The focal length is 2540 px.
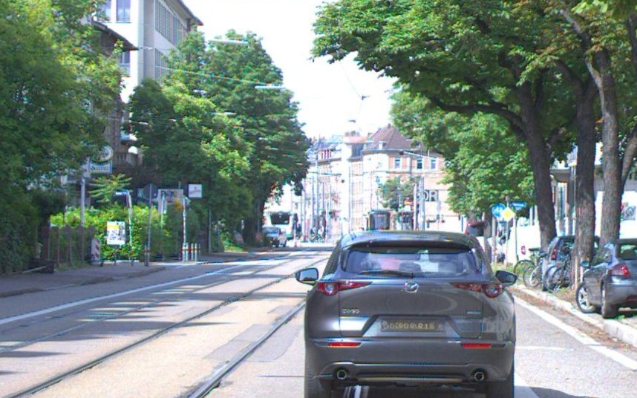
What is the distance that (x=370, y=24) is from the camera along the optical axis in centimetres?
7078

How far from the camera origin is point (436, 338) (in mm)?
20226

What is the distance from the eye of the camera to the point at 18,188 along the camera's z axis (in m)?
71.6

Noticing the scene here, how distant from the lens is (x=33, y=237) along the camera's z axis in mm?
77727

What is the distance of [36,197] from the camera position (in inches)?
2887

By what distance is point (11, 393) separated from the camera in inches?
930

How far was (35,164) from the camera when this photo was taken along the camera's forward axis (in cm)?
7182

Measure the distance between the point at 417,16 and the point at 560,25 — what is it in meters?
11.6

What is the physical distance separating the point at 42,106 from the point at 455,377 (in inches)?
2141

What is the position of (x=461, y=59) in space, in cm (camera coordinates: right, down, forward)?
(405, -391, 7209)

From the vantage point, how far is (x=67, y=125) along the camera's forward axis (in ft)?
244

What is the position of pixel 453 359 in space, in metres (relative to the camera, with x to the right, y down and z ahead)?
(1.09, 1.29, 20.44)

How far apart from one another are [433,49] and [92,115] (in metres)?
10.6

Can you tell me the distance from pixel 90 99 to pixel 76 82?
0.66 metres

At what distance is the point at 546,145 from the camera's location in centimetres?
7684

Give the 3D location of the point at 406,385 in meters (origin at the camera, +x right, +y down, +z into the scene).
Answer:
(0.72, 1.51, 20.73)
